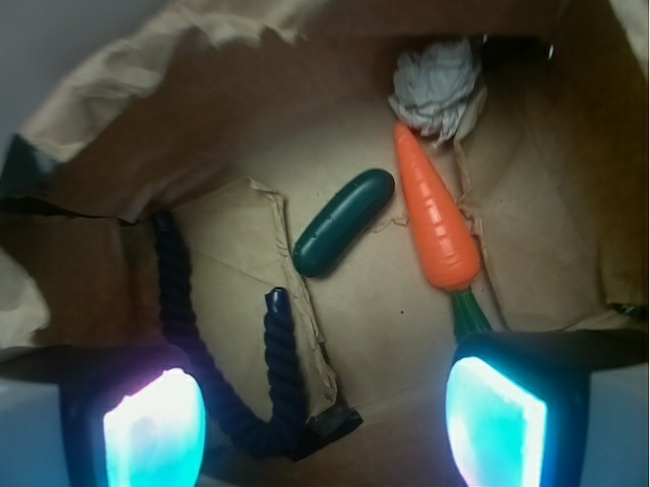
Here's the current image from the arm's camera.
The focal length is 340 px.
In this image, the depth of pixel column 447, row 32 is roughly 15.3 centimeters.
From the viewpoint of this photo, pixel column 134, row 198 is 19.2 centimeters away.
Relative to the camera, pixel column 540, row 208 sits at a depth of 18.6 centimeters.
